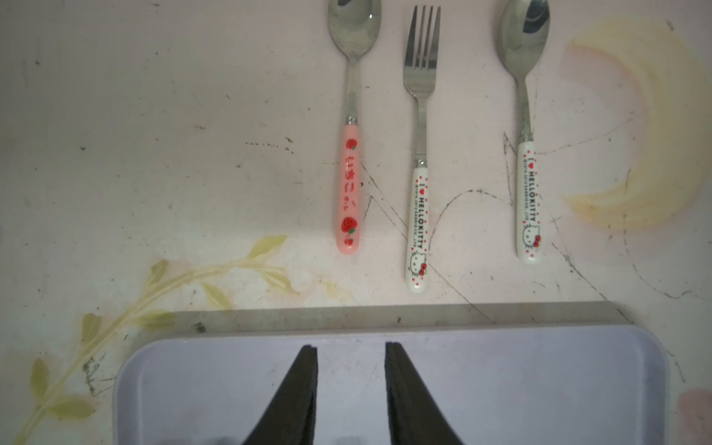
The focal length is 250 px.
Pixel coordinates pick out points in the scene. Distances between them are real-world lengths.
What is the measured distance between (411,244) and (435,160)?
0.198 feet

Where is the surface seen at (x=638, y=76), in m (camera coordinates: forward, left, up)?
(0.189, -0.217, 0.100)

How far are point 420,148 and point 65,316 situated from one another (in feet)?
0.870

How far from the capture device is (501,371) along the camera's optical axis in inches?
7.27

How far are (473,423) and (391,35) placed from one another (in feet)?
0.892

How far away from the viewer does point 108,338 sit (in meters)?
0.171

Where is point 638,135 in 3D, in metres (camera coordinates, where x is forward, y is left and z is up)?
(0.190, -0.217, 0.058)

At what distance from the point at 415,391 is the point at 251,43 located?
207 millimetres

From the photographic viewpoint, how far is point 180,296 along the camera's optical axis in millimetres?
173

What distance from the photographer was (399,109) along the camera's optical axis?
0.590 feet

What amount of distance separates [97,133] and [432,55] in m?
0.235

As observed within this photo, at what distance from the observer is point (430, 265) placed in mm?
183

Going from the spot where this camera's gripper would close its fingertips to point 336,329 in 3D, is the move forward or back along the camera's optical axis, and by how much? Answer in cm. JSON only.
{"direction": "forward", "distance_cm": 8.4}

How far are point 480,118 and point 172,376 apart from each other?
0.276 meters

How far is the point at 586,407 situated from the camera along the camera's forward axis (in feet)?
0.621

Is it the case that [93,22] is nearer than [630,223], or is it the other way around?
[93,22]

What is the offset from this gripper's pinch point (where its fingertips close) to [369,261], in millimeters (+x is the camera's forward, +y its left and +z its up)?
(85, -12, 21)

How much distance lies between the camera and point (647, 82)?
7.45 inches

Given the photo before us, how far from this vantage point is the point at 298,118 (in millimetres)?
175

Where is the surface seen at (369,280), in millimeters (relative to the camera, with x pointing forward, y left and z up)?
(181, -13, -43)

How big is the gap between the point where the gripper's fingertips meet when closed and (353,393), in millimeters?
108

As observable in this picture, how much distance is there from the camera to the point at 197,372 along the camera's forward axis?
0.564ft

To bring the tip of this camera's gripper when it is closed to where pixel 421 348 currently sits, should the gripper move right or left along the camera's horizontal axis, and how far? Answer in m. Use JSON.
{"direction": "right", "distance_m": 0.050}
